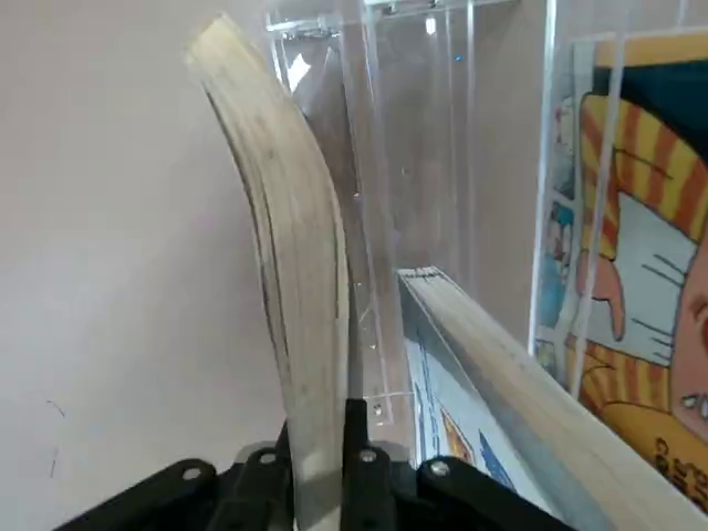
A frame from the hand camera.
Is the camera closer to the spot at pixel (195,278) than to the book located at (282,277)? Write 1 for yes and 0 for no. 0
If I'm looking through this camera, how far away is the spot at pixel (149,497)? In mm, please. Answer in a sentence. The distance from the camera to the spot at pixel (149,497) is 95 millimetres.
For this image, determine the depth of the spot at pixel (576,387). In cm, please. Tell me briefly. The depth of the spot at pixel (576,387) is 14.7 centimetres.
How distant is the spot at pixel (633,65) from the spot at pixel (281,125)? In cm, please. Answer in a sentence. Measured point to point, the spot at pixel (281,125) and the spot at pixel (633,65) are 8.7 centimetres apart.
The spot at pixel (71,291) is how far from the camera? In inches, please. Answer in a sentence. The spot at pixel (71,291) has a depth from the camera of 13.6 inches.
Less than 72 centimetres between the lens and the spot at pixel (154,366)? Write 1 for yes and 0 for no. 1
